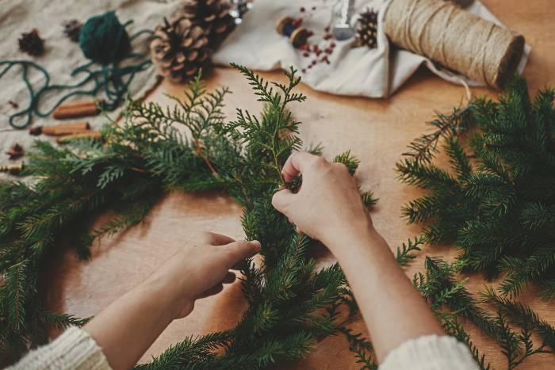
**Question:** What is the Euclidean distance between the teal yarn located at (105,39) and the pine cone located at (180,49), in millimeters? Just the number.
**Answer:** 113

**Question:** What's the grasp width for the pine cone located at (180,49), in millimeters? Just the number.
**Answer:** 78

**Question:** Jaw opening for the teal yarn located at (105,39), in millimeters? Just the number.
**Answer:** 67

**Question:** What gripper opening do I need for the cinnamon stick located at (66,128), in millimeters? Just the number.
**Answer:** 13

